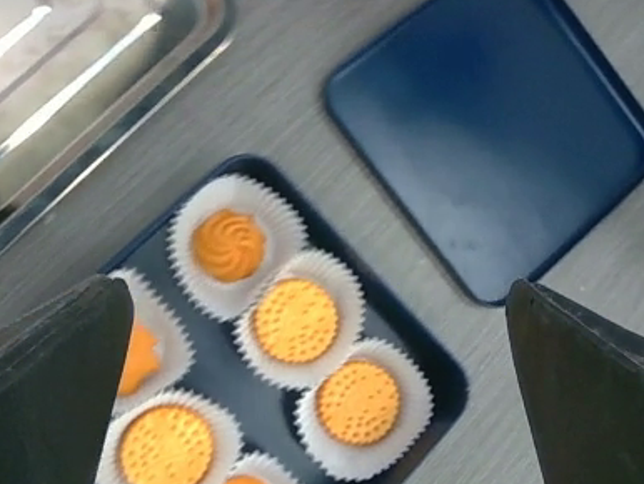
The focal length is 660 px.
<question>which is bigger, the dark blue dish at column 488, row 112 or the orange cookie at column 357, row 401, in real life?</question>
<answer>The dark blue dish</answer>
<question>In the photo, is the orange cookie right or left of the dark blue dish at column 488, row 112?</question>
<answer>Left</answer>
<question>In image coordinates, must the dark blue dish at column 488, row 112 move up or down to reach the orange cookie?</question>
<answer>Down</answer>
